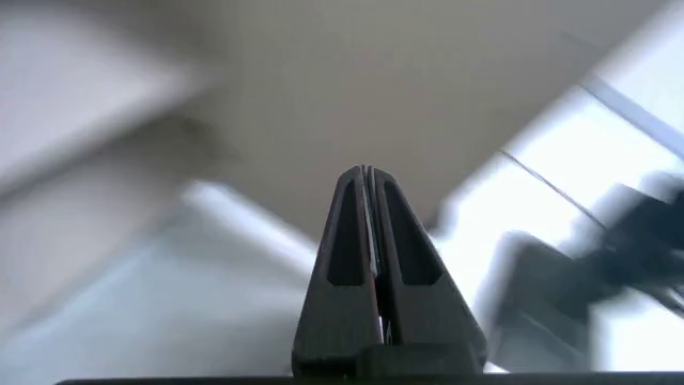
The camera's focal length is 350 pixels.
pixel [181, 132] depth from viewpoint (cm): 64.1
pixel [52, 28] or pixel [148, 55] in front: pixel [52, 28]
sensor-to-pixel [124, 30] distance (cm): 44.2
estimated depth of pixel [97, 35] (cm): 42.1
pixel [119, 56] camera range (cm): 43.3
